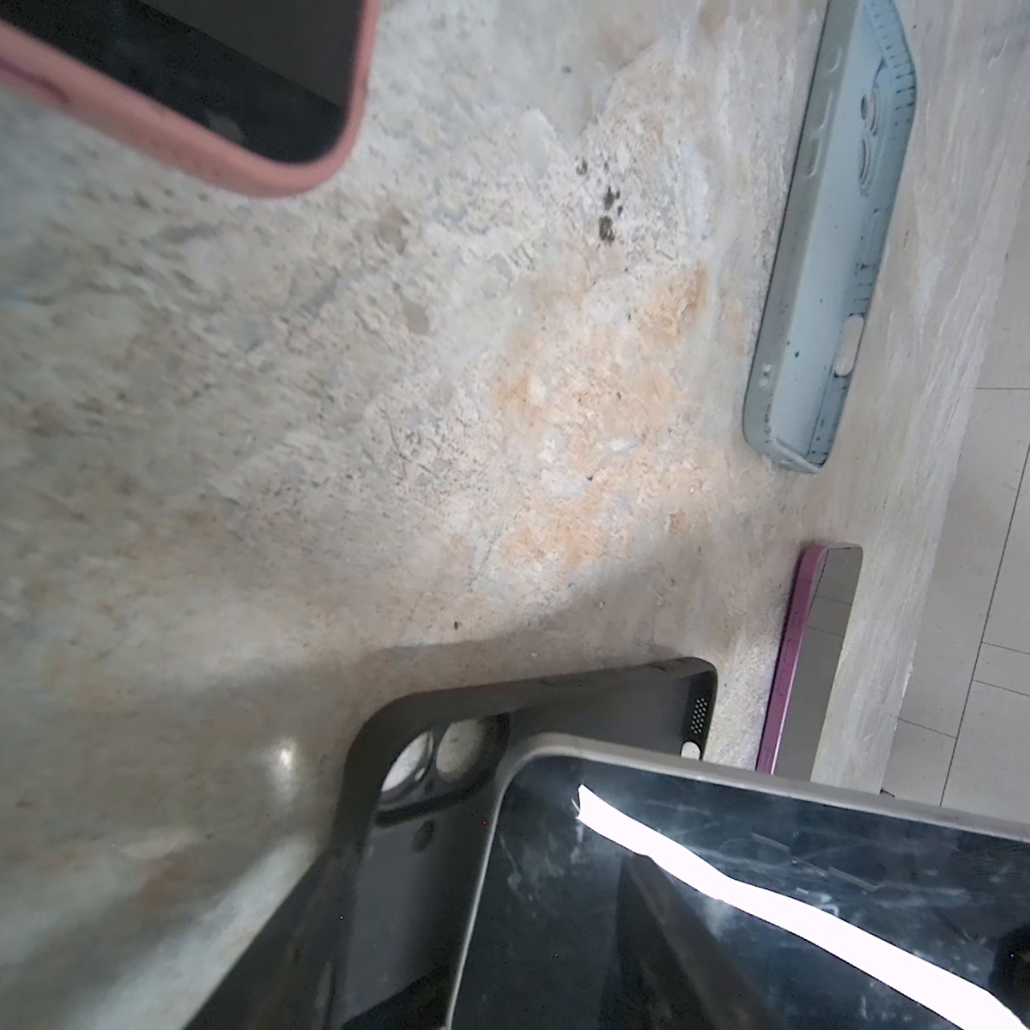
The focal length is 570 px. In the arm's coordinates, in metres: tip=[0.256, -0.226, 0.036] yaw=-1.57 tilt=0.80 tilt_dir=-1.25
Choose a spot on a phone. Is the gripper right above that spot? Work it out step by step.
Phone: at (228, 87)
Spot straight below the gripper: (388, 806)
Gap right in the image: about -0.023 m
Gap up in the image: about 0.105 m
Image right, in the arm's axes = (cos(yaw), sin(yaw)) = (cos(-1.57), sin(-1.57)) = (0.001, -1.000)
Image up, in the arm's axes = (-sin(yaw), cos(yaw)) = (1.000, 0.001)
Move = gap right * image right + gap up * image up = -0.023 * (0.001, -1.000) + 0.105 * (1.000, 0.001) = (0.105, 0.023) m
Goal = tip + move = (0.256, -0.226) + (0.105, 0.023) = (0.361, -0.203) m
Length of the move = sqrt(0.105^2 + 0.023^2) = 0.107 m
Lined up (within 0.02 m)? 0.107 >= 0.02, so no
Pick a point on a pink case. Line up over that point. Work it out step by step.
Pink case: at (160, 123)
Spot straight below the gripper: (388, 806)
Gap right in the image: about -0.030 m
Gap up in the image: about 0.100 m
Image right, in the arm's axes = (cos(yaw), sin(yaw)) = (cos(-1.57), sin(-1.57)) = (0.001, -1.000)
Image up, in the arm's axes = (-sin(yaw), cos(yaw)) = (1.000, 0.001)
Move = gap right * image right + gap up * image up = -0.030 * (0.001, -1.000) + 0.100 * (1.000, 0.001) = (0.100, 0.030) m
Goal = tip + move = (0.256, -0.226) + (0.100, 0.030) = (0.356, -0.196) m
Length of the move = sqrt(0.100^2 + 0.030^2) = 0.104 m
Lined up already (within 0.02 m)? 0.104 >= 0.02, so no
